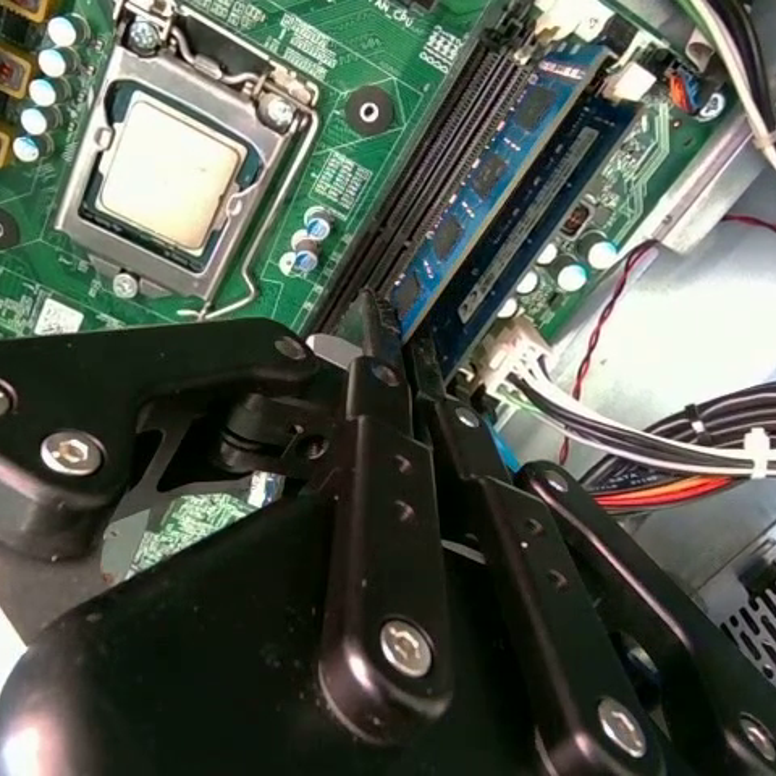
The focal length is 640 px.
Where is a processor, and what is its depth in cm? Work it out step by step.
Position in the image: (168, 170)
Edge pixels: (138, 230), (193, 120)
Apparent span = sqrt((193 - 138)**2 + (230 - 120)**2) = 123 px
Physical span ~ 3.2 cm
Depth = focal length * physical span / apparent span = 640 * 3.2 / 123 = 16.7 cm
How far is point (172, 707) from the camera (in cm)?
5.6
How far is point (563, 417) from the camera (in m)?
0.163
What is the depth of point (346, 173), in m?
0.168
